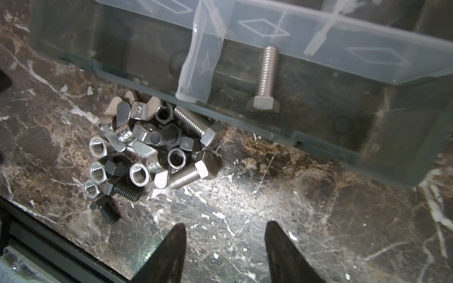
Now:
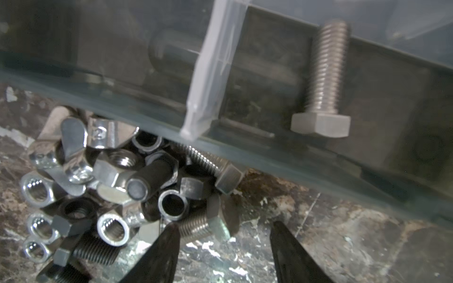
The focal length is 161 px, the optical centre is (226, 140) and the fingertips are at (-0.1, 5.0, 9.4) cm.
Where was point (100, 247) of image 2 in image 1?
[130, 188]
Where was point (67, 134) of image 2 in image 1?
[119, 111]
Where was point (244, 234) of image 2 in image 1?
[223, 186]
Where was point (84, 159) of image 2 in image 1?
[128, 127]
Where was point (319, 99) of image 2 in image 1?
[262, 89]
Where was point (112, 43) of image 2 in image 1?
[148, 60]
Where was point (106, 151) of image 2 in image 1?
[140, 121]
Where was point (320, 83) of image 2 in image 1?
[263, 80]
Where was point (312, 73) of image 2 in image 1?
[259, 75]
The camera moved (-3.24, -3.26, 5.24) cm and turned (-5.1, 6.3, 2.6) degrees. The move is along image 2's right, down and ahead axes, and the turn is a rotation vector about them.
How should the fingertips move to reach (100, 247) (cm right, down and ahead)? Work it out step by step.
In image 1: (130, 188)
Lens distortion: small
Corrected for the turn = (130, 188) rotated by (5.1, -6.3, -2.6) degrees = (109, 181)
Disparity in y = 181 − 247 = -66 px
Pixels from centre = 181 − 140 = 41 px
Depth = (focal length × move down − pixels from centre × move ahead) / disparity = (161 × (-3.26) − 41 × 5.24) / (-66) = (-524.86 − 214.84) / (-66) = -739.7 / (-66) = 11.2 cm
Right of the camera ≈ -8.8 cm
Down from the camera ≈ 7.0 cm
From the fingertips = (right, down, depth) − fingertips = (-8.8, 7.0, 11.2) − (-0.1, 5.0, 9.4) = (-8.7, 2.0, 1.8) cm
Is that point where the fingertips would close? no
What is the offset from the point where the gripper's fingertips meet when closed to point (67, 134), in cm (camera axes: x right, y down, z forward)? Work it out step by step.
In image 1: (119, 111)
Lens distortion: small
Corrected for the turn = (119, 111) rotated by (5.1, -6.3, -2.6) degrees = (87, 99)
Disparity in y = 99 − 134 = -35 px
Pixels from centre = 99 − 140 = -41 px
Depth = (focal length × move down − pixels from centre × move ahead) / disparity = (161 × (-3.26) − (-41) × 5.24) / (-35) = (-524.86 − (-214.84)) / (-35) = -310.02 / (-35) = 8.9 cm
Right of the camera = (x − centre x) × depth / focal length = (67 − 226) × 8.9 / 161 = -8.8 cm
Down from the camera = (y − centre y) × depth / focal length = (134 − 140) × 8.9 / 161 = -0.3 cm
From the fingertips = (right, down, depth) − fingertips = (-8.8, -0.3, 8.9) − (-0.1, 5.0, 9.4) = (-8.7, -5.3, -0.5) cm
Is that point where the fingertips would close? no
